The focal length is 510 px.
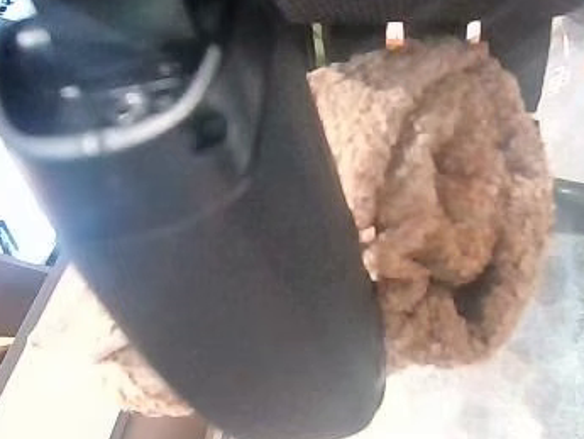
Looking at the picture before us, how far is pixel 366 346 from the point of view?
0.079 metres

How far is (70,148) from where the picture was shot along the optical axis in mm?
55

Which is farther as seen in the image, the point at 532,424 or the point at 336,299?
the point at 532,424

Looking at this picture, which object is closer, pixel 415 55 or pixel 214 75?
pixel 214 75

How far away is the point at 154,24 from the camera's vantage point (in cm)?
5.4

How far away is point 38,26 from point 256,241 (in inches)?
1.28

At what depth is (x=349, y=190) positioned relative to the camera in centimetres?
7.8

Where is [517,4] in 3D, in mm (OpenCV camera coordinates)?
(28, -27, 59)

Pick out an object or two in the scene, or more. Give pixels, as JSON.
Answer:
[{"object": "cloth", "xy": [446, 200]}]

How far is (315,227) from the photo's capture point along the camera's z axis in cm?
6.7

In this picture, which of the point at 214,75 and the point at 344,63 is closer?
the point at 214,75

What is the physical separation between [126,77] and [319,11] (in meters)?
0.025

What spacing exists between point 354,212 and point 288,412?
0.032 metres

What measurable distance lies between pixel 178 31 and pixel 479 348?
2.62 inches

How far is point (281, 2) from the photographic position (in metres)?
0.061

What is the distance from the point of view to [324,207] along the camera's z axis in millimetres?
66

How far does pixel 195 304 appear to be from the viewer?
2.68 inches

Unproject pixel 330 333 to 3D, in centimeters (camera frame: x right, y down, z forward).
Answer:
(0.6, 1.6, 7.4)
